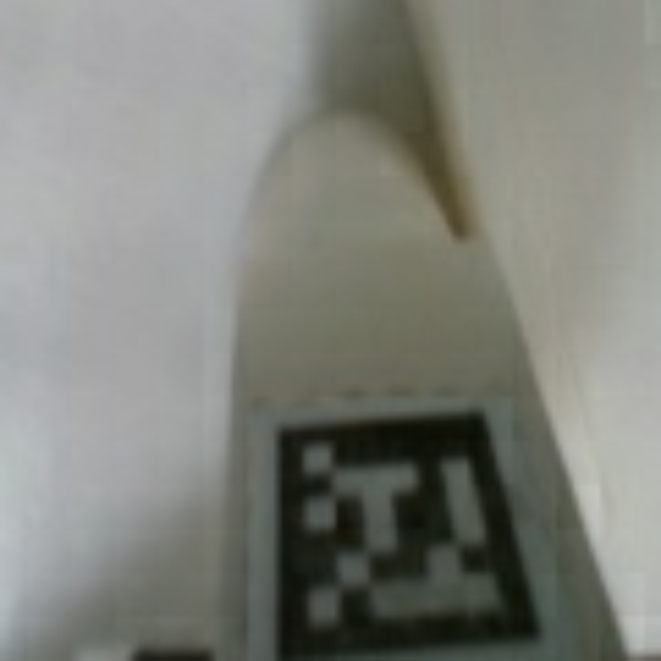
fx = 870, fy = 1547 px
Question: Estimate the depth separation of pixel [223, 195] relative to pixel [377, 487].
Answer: ~58 mm.

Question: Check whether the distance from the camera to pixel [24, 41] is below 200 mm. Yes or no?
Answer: Yes.

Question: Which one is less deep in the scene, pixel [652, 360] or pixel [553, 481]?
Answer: Pixel [553, 481].

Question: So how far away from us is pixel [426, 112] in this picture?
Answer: ~132 mm.

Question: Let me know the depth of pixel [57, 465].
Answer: ~138 mm.

